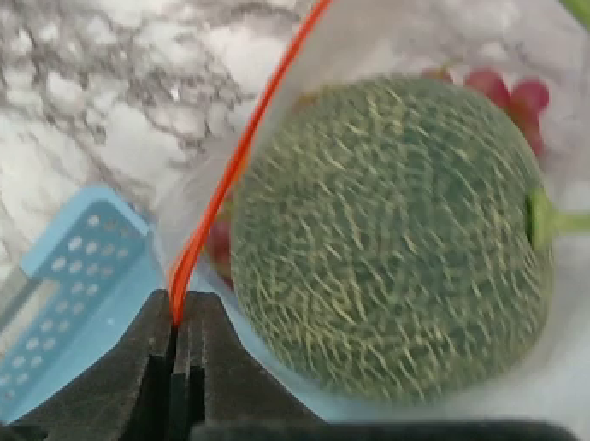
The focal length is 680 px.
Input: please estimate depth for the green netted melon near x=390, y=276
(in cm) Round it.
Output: 21
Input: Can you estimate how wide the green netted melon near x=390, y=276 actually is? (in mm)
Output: 95
